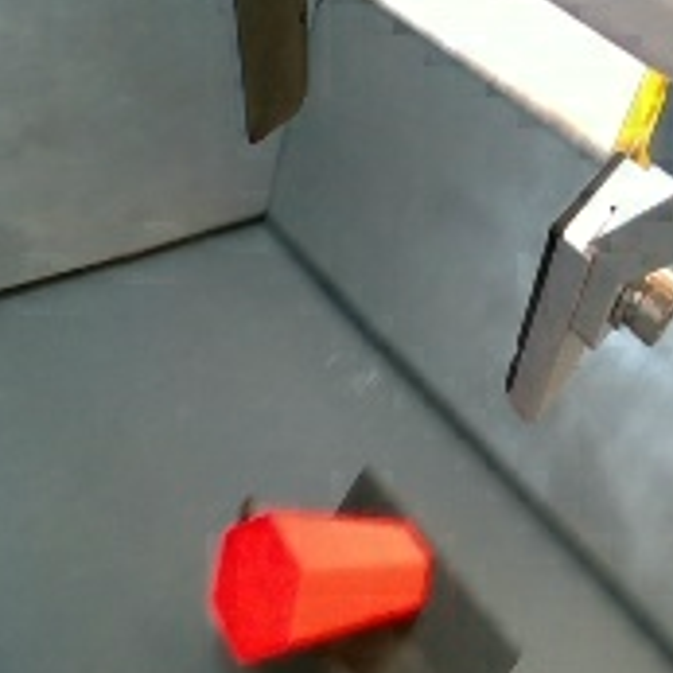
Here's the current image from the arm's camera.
Query: Do you think the point at (x=445, y=1) or the point at (x=499, y=110) is closer to the camera?
(1) the point at (x=499, y=110)
(2) the point at (x=445, y=1)
Result: (1) the point at (x=499, y=110)
Query: Do you think the point at (x=344, y=313) or the point at (x=126, y=340) is closer to the camera?
(1) the point at (x=126, y=340)
(2) the point at (x=344, y=313)
Result: (1) the point at (x=126, y=340)
Query: What's the distance from my viewpoint to the point at (x=534, y=566)?
(1) 411 mm
(2) 246 mm
Result: (1) 411 mm
Query: How long would a straight line from the point at (x=60, y=13) to the point at (x=445, y=1) be?
(1) 825 mm
(2) 180 mm
(3) 1767 mm
(4) 385 mm
Result: (4) 385 mm
Query: depth of the point at (x=122, y=320)
(1) 171 mm
(2) 753 mm
(3) 459 mm
(4) 280 mm
Result: (3) 459 mm
